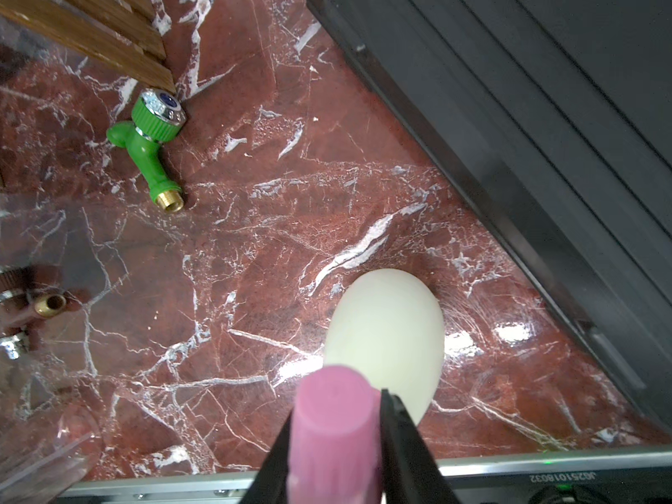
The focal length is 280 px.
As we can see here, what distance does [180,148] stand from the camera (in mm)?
296

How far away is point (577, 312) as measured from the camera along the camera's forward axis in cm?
15.4

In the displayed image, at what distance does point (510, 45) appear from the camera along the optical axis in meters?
0.139

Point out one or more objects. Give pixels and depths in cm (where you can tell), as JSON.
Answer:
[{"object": "cream-white pear-shaped plastic spray bottle", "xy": [387, 331]}, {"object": "small green tap fitting", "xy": [142, 143], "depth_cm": 27.9}]

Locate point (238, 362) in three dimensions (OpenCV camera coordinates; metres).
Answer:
(-0.100, 0.107, 0.298)

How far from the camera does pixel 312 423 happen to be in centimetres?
6.5

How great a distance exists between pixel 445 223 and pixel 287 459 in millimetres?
201

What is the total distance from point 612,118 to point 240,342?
0.319m

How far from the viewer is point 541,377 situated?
0.712ft

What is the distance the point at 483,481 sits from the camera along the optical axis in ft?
0.746

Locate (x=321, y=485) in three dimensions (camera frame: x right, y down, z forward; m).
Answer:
(-0.003, 0.049, 0.064)

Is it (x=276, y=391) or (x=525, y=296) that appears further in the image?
(x=276, y=391)

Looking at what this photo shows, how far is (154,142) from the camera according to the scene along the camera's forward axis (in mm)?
281

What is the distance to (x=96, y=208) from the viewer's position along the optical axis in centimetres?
33.7

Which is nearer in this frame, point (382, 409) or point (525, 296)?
point (382, 409)

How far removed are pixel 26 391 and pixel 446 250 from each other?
566mm

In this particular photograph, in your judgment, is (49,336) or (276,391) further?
(49,336)

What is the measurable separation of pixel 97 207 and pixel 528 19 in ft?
1.394
